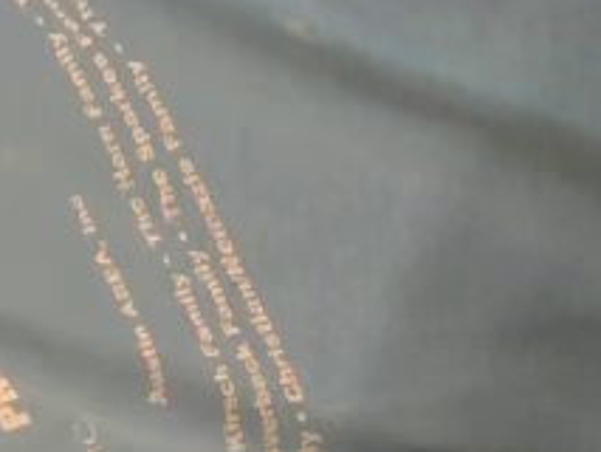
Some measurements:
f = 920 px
So how far away from us is the spot at (588, 97) in this picture? Answer: about 16.4 centimetres
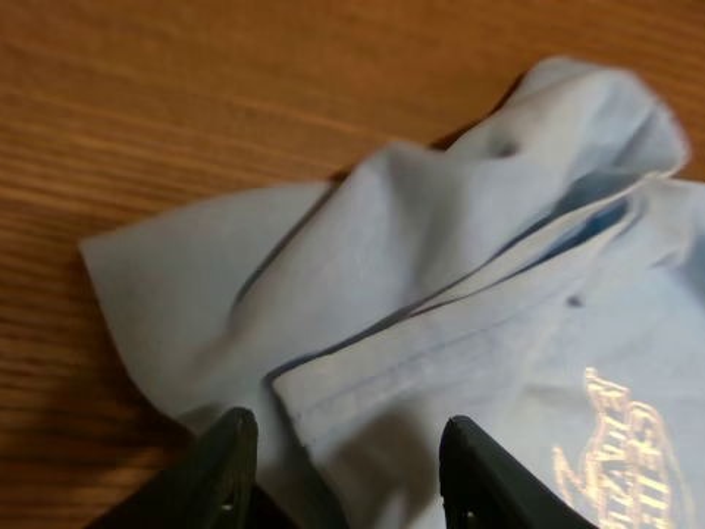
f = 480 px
So how far away from us is the spot at (599, 396) in this picture? Answer: about 16.4 centimetres
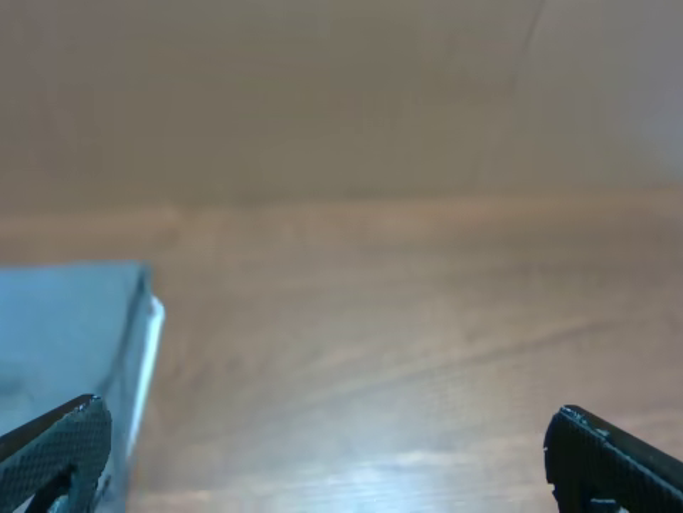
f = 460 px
So how far away from us is the spot at (27, 47) in this picture? Answer: about 44.1 centimetres
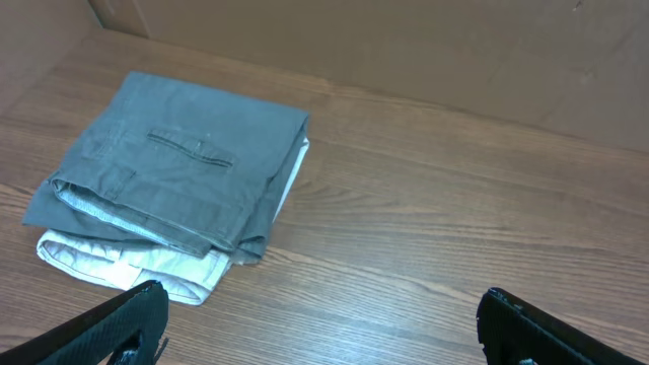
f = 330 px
So how far away from us is the spot at (408, 341) in this picture? Answer: about 41.7 centimetres
